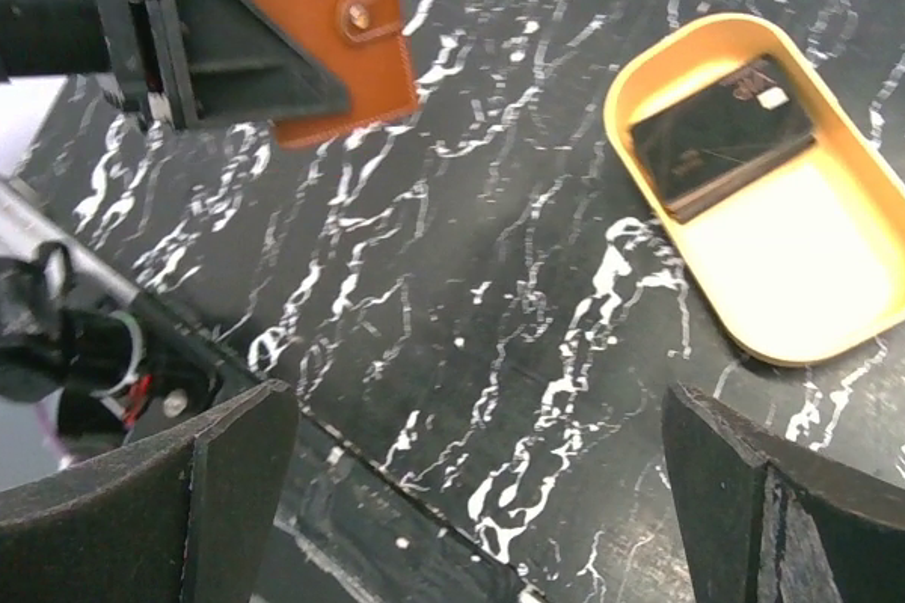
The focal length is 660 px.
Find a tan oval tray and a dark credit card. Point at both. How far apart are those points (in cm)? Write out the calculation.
Tan oval tray: at (812, 254), depth ≈ 34.6 cm
Dark credit card: at (709, 143), depth ≈ 35.6 cm
Difference across the image ≈ 8.0 cm
Depth difference = 35.6 - 34.6 = 1.0 cm
Total distance = sqrt(difference across the image^2 + depth difference^2) = sqrt(8.0^2 + 1.0^2) = 8.1 cm
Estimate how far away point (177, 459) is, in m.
0.097
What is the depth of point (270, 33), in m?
0.289
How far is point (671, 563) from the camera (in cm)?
34.9
